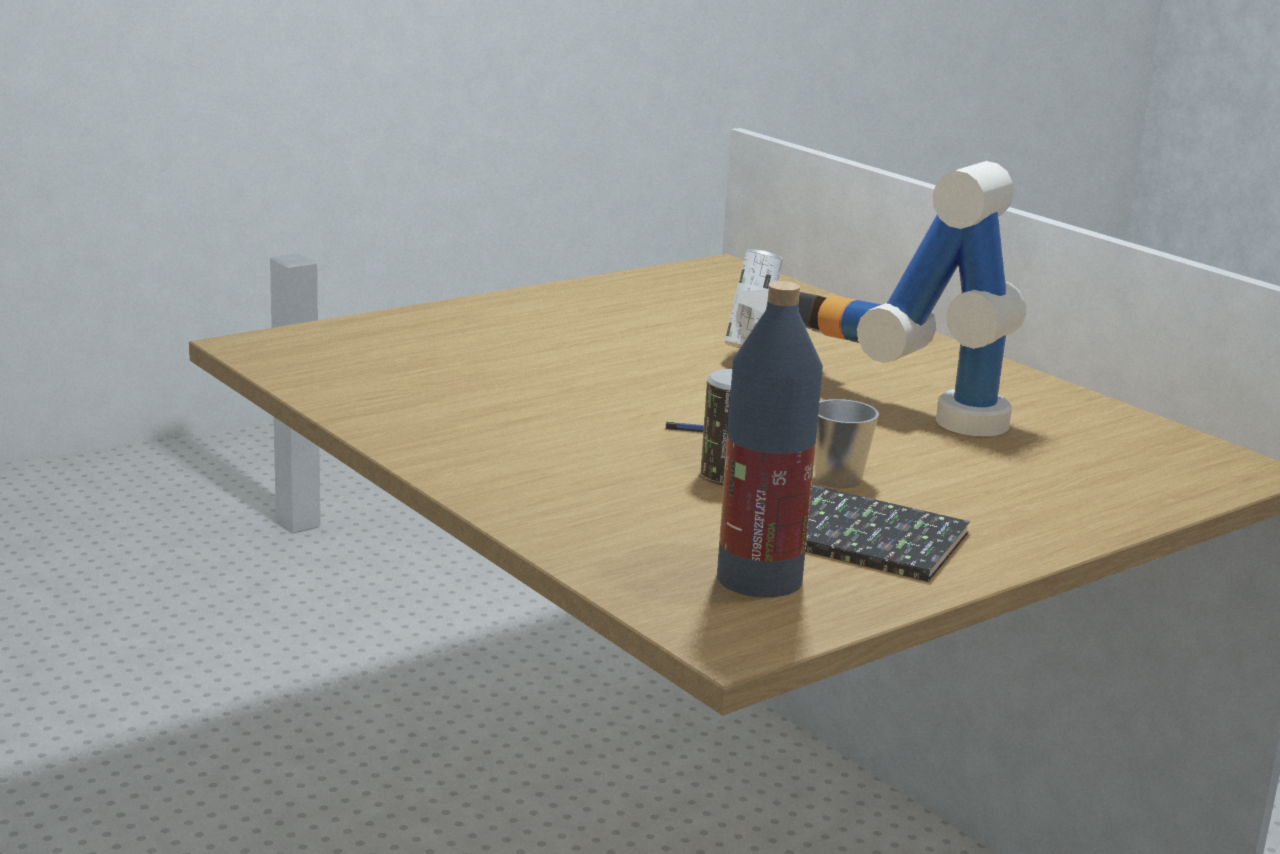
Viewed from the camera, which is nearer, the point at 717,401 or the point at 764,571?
the point at 764,571

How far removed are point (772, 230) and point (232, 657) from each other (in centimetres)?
122.6

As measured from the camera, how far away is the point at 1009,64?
5114mm

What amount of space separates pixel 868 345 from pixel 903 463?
0.186 metres

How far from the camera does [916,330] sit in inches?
88.10

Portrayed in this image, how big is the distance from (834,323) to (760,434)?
2.010 ft

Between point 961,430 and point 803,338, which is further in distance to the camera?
point 961,430

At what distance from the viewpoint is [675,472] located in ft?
6.822

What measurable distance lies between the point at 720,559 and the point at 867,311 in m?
0.557

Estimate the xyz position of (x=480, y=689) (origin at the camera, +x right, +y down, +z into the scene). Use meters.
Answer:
(-0.279, 0.459, 3.126)

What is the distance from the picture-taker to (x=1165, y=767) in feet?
8.030

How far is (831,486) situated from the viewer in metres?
2.062

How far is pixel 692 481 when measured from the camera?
6.748ft

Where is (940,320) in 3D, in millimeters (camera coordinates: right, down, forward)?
(442, -156, 2629)

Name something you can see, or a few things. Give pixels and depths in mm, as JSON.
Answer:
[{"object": "can", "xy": [751, 279], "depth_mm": 2416}, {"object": "book", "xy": [881, 534], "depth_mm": 1912}]

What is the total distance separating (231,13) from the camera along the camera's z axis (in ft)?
12.736

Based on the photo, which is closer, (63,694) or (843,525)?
(843,525)

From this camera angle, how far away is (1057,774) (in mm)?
2608
